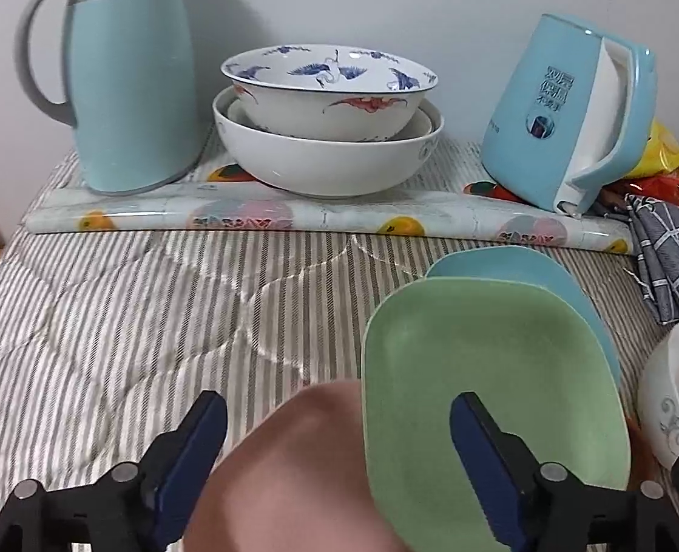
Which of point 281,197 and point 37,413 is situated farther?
point 281,197

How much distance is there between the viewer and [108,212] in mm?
258

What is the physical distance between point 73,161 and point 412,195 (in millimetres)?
373

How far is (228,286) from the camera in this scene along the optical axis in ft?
0.822

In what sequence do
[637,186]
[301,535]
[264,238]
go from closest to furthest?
[301,535]
[264,238]
[637,186]

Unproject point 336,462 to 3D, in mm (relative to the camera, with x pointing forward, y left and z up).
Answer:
(173, 2, -94)

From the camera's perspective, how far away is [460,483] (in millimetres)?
150

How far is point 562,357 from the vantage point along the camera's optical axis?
0.592 feet

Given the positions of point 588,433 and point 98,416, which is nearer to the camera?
point 588,433

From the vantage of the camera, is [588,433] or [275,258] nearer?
[588,433]

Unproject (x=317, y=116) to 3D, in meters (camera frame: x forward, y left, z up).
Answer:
(0.240, 0.015, 0.110)

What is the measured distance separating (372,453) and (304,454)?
0.054 meters

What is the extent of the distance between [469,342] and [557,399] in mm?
61

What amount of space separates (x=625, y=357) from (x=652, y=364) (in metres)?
0.054

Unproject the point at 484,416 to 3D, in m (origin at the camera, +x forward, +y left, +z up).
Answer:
(0.093, -0.041, -0.039)

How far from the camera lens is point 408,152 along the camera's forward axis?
25.1cm

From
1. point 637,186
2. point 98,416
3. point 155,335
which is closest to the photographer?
point 98,416

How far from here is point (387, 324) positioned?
0.181 m

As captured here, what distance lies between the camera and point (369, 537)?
15.3 centimetres

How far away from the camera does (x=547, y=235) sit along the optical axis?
0.300 meters

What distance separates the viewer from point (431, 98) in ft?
1.333

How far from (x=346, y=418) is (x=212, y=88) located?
0.371 meters

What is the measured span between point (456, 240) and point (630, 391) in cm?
19.8
